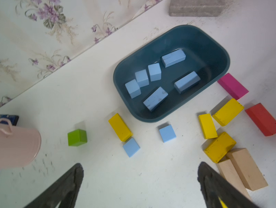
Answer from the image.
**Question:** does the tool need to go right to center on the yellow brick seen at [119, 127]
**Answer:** No

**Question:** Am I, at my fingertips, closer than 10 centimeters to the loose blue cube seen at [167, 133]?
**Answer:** No

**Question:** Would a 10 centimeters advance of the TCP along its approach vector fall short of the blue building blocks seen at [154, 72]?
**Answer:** Yes

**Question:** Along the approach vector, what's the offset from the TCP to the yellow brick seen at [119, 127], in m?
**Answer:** 0.152 meters

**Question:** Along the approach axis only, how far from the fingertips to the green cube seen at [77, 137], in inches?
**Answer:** 5.8 inches

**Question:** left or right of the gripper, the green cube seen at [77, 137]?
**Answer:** Left

